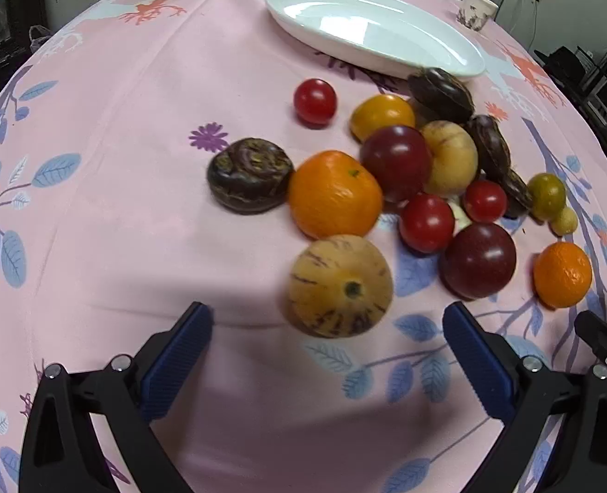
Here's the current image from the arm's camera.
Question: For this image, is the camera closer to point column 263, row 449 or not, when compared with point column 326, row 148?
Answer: yes

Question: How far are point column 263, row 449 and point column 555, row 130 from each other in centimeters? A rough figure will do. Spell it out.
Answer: forty-six centimetres

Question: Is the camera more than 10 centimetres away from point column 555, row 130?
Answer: yes

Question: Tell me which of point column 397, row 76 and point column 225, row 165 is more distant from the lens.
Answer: point column 397, row 76

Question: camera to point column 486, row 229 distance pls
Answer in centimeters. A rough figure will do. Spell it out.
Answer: twelve centimetres

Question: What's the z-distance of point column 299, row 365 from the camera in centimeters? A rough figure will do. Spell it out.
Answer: eleven centimetres

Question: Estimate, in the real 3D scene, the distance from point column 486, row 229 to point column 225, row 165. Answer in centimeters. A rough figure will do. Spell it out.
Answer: thirteen centimetres

